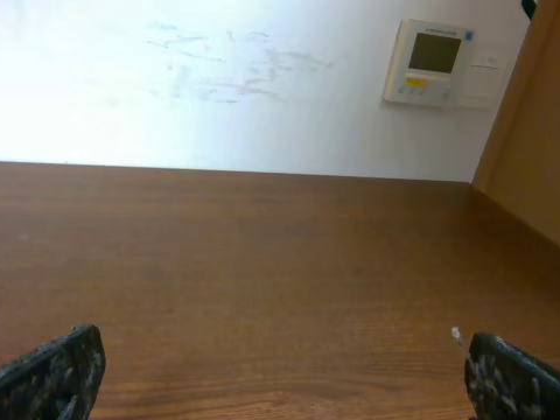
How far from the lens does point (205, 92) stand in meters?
0.563

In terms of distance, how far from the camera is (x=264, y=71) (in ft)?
1.854

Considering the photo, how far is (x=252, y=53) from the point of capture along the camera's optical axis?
1.800 ft

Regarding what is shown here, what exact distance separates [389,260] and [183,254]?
0.245 meters

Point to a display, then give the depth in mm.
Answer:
(429, 62), 611 mm

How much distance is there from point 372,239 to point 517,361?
0.435 metres

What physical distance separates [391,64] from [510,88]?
0.808 ft

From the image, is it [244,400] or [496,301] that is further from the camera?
[496,301]

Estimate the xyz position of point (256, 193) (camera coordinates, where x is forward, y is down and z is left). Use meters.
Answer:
(0.578, -0.026, 0.036)

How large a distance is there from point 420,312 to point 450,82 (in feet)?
1.426

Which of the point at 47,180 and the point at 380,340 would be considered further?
the point at 47,180

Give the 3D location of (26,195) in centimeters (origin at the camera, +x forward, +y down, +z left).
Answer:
(48.0, -1.8, 31.9)

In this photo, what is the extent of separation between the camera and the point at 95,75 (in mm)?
522

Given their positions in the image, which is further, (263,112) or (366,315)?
(263,112)

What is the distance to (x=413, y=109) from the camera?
0.649 m

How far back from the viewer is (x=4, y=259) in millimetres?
372

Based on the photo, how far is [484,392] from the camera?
8.5cm

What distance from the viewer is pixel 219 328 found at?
333 millimetres
